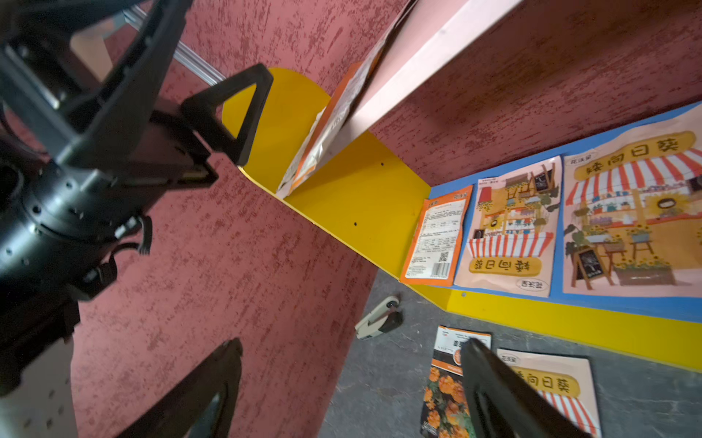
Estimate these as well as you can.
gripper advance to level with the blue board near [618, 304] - 95 millimetres
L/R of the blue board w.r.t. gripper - right
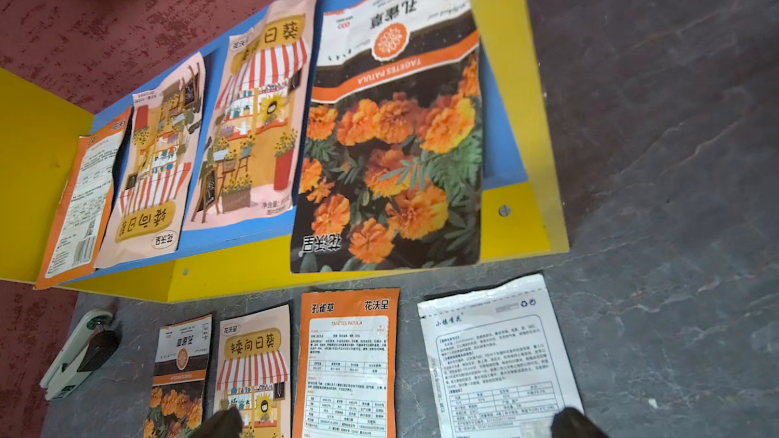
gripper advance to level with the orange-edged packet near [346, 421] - 144 millimetres
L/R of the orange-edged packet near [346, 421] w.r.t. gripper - left
